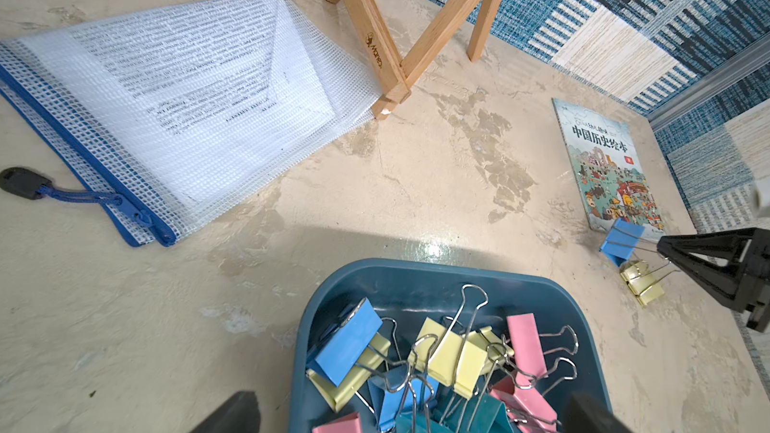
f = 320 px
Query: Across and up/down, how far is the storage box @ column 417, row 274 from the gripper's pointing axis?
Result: Right 0.2 cm, down 3.9 cm
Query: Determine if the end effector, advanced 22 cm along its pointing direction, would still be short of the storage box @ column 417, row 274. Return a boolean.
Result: False
